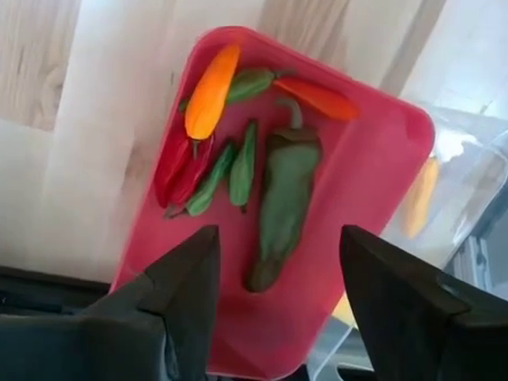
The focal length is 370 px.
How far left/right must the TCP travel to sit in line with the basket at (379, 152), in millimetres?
65 mm right
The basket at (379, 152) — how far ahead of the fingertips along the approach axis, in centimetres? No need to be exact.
11 cm
